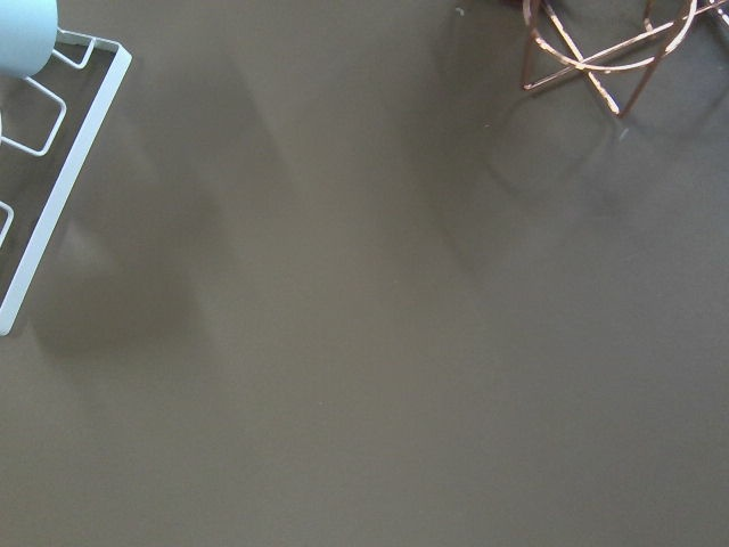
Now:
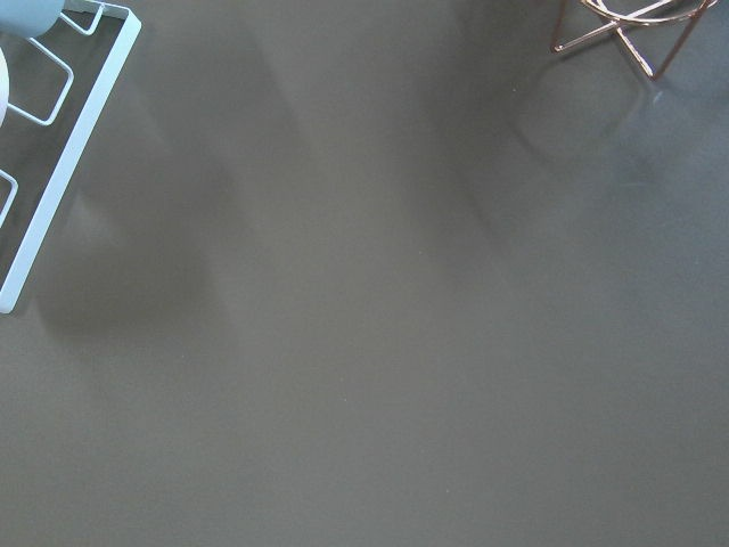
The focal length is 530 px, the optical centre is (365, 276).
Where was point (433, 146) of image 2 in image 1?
[409, 179]
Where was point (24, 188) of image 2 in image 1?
[20, 216]
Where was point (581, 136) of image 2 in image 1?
[550, 171]
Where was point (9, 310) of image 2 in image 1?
[6, 332]
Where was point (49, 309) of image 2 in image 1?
[42, 333]
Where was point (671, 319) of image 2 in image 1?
[633, 349]
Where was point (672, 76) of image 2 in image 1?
[638, 113]
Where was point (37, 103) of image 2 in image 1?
[30, 135]
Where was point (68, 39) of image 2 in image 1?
[61, 74]
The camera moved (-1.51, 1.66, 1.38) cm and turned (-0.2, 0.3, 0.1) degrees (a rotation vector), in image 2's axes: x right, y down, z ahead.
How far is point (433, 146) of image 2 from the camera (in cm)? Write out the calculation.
Match in image 1: (409, 179)
Lens distortion: small
Without the rotation = (409, 179) rotated by (0.2, -0.3, -0.1) degrees = (406, 177)
Shift in y = 177 − 146 = 31 px
Pixels from centre = 177 − 276 = -99 px
Depth = (focal length × move down − pixels from centre × move ahead) / shift = (530 × 1.66 − (-99) × 1.38) / 31 = (879.8 − (-136.62)) / 31 = 1016.42 / 31 = 32.8 cm
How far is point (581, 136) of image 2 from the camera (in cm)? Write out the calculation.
Match in image 1: (550, 171)
Lens distortion: small
Without the rotation = (550, 171) rotated by (0.2, -0.3, -0.1) degrees = (547, 169)
Shift in x = 547 − 581 = -34 px
Pixels from centre = 547 − 365 = 182 px
Depth = (focal length × move right − pixels from centre × move ahead) / shift = (530 × (-1.51) − 182 × 1.38) / (-34) = (-800.3 − 251.16) / (-34) = -1051.46 / (-34) = 30.9 cm
